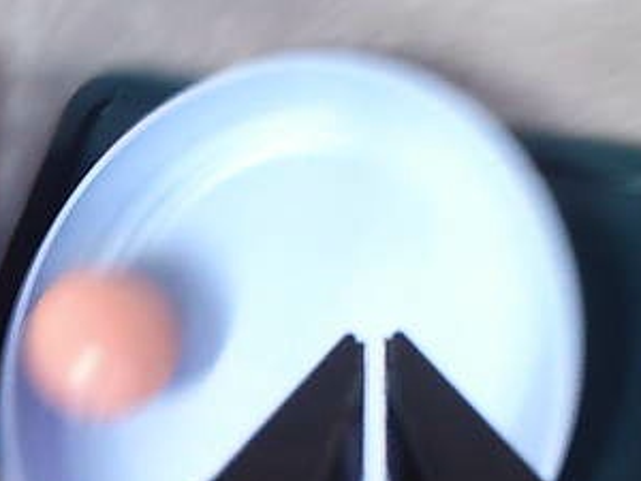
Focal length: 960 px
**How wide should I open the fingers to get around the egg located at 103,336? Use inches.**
2.0 in

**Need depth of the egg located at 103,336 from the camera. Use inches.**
12.2 in

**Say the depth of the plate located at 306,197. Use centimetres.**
33.7 cm

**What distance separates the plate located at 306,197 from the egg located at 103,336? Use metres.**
0.081 m

